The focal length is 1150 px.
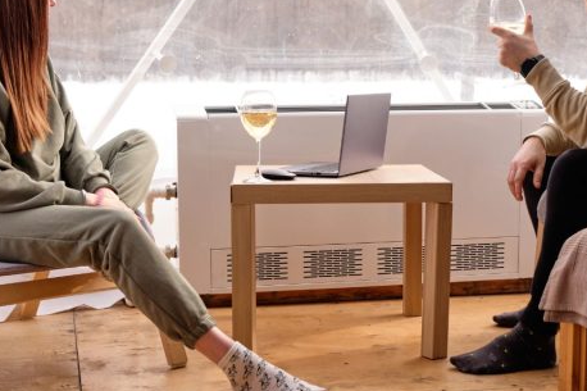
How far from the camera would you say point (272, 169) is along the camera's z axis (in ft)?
11.0

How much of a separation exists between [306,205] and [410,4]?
1052 millimetres

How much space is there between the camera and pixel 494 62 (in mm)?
4513

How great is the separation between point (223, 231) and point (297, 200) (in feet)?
2.29

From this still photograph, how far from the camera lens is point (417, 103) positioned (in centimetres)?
409

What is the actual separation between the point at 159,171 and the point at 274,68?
591 mm

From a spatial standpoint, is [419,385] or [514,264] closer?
[419,385]

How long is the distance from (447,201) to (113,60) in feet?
5.23

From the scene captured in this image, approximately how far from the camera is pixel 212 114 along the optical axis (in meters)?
3.79

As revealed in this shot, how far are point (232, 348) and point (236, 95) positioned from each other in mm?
1682

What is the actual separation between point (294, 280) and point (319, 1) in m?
1.13

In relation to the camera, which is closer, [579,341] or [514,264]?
[579,341]

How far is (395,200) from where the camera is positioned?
3.21 metres

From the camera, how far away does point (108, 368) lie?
10.5 ft

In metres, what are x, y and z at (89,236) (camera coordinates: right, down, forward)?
(-0.50, 0.10, 2.83)

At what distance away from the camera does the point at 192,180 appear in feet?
12.4

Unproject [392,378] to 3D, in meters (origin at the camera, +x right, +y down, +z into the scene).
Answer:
(0.26, 0.49, 3.06)

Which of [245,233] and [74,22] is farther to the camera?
[74,22]

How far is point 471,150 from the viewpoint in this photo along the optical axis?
394 cm

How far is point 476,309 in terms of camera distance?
3.84 m

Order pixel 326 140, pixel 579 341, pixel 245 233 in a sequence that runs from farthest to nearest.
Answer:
1. pixel 326 140
2. pixel 245 233
3. pixel 579 341

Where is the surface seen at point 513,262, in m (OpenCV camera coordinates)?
(0.78, 0.24, 4.03)

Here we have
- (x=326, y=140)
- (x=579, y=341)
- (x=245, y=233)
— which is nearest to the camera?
(x=579, y=341)
